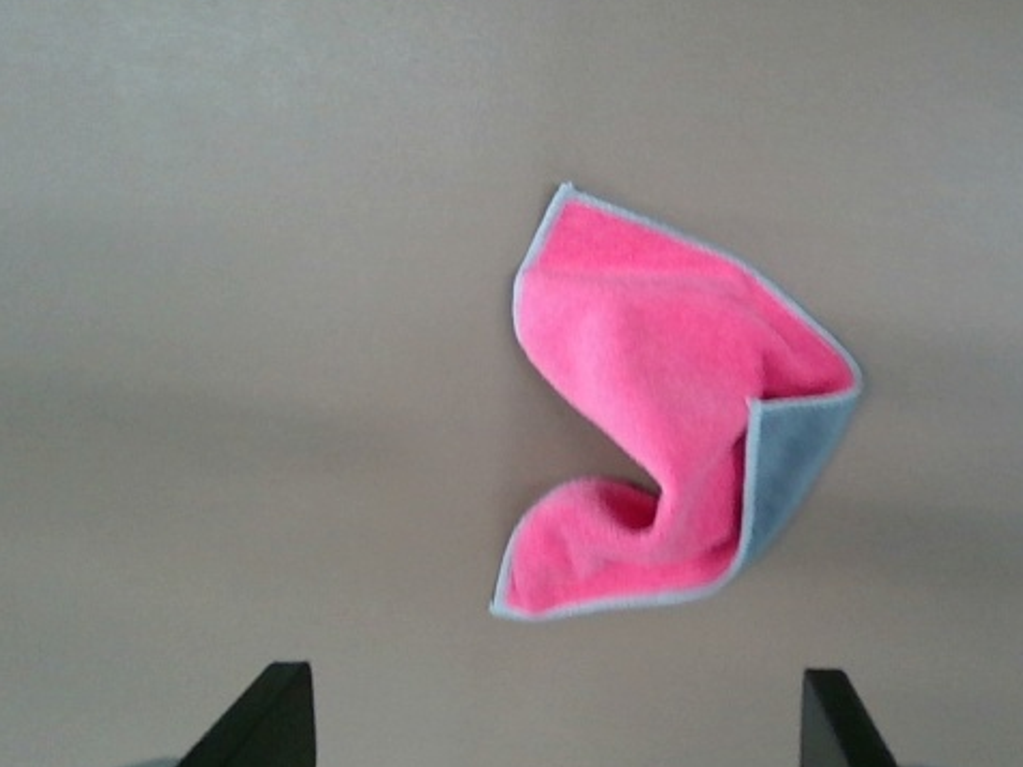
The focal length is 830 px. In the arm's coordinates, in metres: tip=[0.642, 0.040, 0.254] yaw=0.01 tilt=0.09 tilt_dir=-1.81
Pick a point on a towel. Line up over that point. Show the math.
Towel: at (727, 392)
Spot straight below the gripper: (602, 419)
Gap right in the image ≈ 0.057 m
Gap up in the image ≈ 0.008 m
Image right, in the arm's axes = (cos(yaw), sin(yaw)) = (cos(0.01), sin(0.01)) = (1.000, 0.010)
Image up, in the arm's axes = (-sin(yaw), cos(yaw)) = (-0.010, 1.000)
Move = gap right · image right + gap up · image up = 0.057 · (1.000, 0.010) + 0.008 · (-0.010, 1.000) = (0.057, 0.009) m
Target = tip + move = (0.642, 0.040) + (0.057, 0.009) = (0.699, 0.049) m
Distance to move = √(0.057² + 0.009²) = 0.058 m
Lined up to begin with (within 0.02 m)? 0.058 ≥ 0.02, so no
